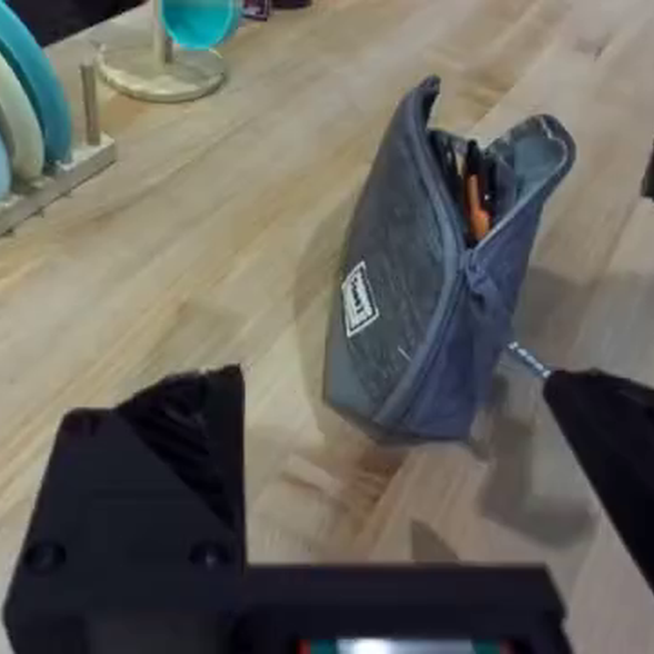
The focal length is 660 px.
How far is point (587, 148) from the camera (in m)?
0.540
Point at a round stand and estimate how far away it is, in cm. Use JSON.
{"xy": [158, 79], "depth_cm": 51.0}
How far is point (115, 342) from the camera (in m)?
0.352
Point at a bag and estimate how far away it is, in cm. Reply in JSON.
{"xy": [426, 289], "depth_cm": 29.4}
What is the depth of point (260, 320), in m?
0.375
